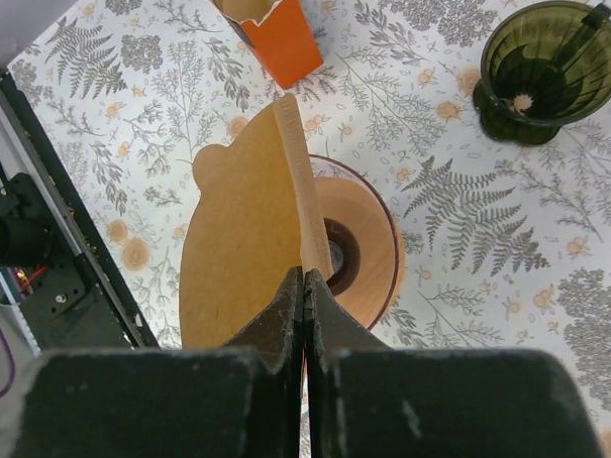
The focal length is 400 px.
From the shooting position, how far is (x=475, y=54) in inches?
16.28

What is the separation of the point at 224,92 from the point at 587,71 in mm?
372

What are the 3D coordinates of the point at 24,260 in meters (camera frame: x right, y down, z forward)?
(-0.340, 0.039, 0.477)

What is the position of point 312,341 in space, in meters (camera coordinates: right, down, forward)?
(0.002, 0.024, 0.085)

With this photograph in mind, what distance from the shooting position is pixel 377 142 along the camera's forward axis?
43.0 centimetres

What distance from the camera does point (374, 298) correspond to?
0.27m

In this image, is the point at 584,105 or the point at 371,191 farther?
the point at 584,105

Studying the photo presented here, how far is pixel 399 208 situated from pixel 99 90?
1.387 feet

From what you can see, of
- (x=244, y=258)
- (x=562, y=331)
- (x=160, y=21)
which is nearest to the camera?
(x=244, y=258)

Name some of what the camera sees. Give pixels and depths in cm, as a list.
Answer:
- brown paper coffee filter (241, 241): 15.5 cm
- dripper (364, 252): 27.9 cm
- handle (594, 19): 31.8 cm
- orange box (283, 36): 37.5 cm

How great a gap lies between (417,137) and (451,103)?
5.0 centimetres

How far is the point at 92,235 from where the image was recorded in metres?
0.51

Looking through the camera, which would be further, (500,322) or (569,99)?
(500,322)

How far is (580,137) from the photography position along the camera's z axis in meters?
0.38

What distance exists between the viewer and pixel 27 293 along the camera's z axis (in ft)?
1.72

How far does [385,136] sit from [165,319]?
1.086 feet

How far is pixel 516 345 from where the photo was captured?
378mm

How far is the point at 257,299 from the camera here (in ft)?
0.49
